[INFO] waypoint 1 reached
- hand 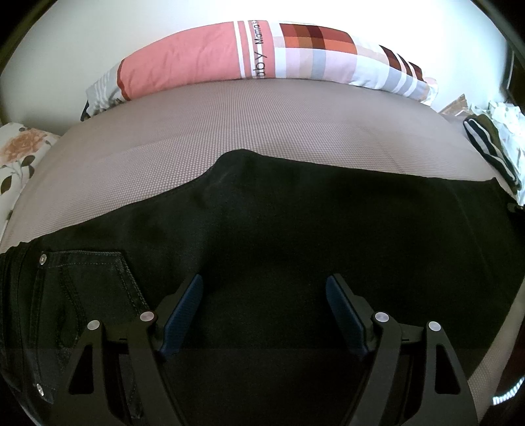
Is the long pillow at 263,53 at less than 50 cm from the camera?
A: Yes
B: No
A

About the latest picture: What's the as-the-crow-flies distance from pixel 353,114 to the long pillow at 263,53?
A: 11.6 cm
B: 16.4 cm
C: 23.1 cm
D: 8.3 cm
C

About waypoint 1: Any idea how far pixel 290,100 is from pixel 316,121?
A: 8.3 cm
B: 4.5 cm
A

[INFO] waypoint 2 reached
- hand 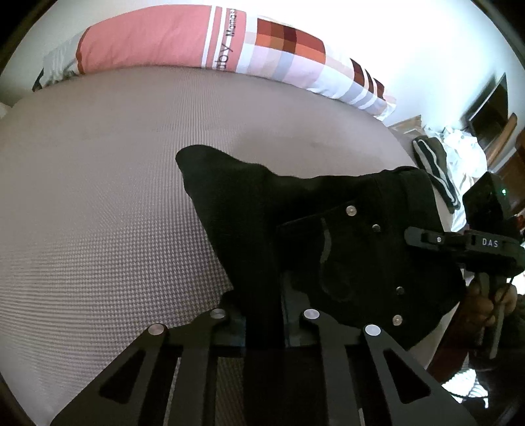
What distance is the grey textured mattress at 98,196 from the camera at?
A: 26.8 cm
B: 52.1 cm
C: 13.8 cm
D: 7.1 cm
C

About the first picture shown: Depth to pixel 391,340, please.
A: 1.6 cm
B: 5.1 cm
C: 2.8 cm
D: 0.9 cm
B

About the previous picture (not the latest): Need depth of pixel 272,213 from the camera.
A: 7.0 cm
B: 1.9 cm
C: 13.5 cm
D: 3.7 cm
C

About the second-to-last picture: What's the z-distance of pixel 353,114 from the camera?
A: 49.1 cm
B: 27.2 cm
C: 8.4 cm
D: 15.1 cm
B

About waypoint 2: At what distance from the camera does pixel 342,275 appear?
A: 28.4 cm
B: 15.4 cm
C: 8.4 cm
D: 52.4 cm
B

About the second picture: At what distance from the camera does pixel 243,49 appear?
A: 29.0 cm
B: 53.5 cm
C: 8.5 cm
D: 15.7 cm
A

